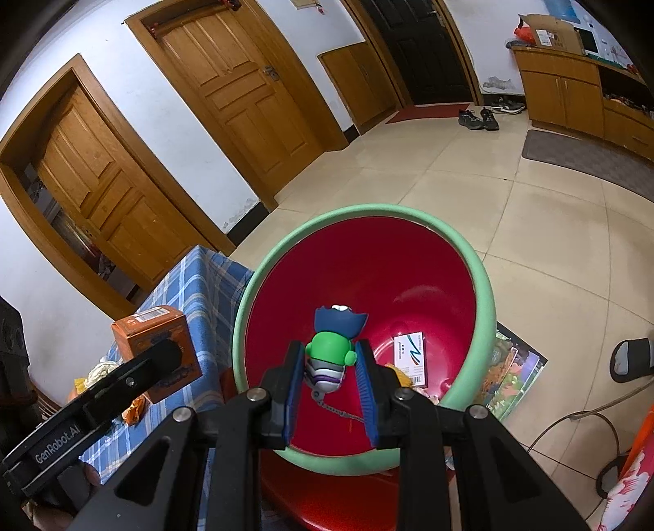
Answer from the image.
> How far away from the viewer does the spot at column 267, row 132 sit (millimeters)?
Roughly 1731 millimeters.
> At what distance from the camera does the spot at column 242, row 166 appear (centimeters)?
Roughly 152 centimeters.
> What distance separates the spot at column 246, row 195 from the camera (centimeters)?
Roughly 161 centimeters.
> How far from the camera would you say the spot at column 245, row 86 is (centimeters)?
Roughly 145 centimeters.
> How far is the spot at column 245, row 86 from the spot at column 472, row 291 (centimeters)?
Roughly 216 centimeters.
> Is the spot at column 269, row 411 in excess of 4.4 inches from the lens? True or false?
False.
